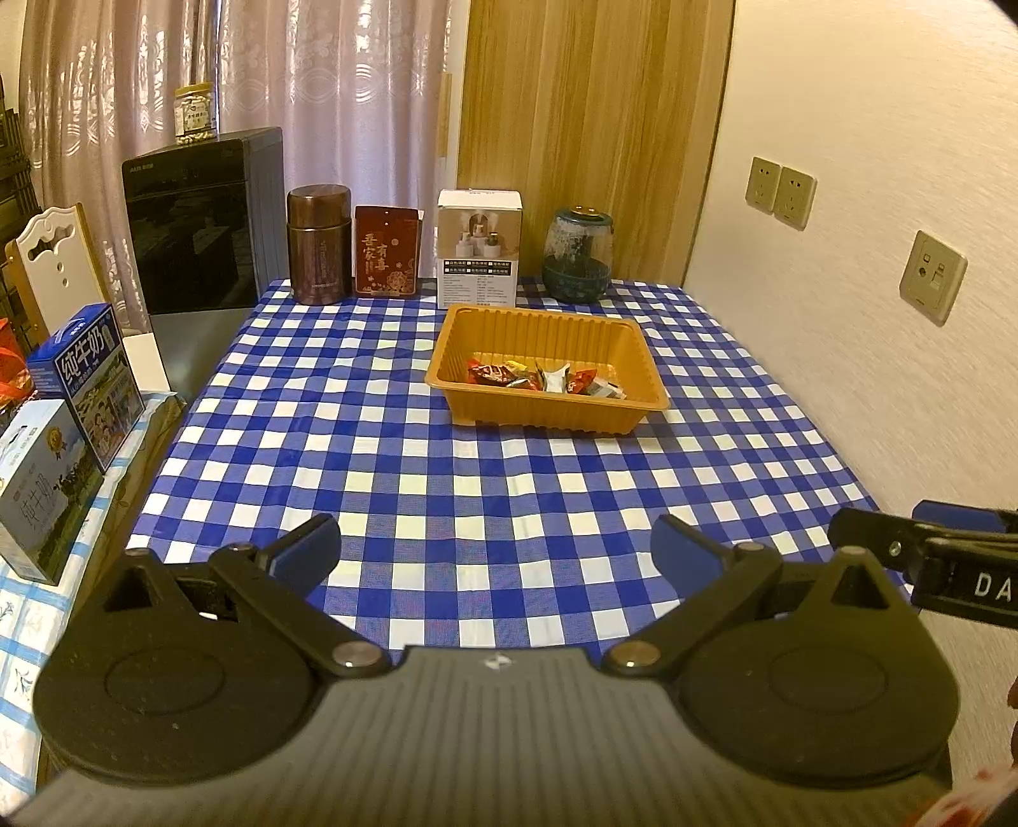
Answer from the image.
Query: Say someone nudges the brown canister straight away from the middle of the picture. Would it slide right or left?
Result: Left
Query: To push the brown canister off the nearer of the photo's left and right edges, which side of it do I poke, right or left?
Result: Right
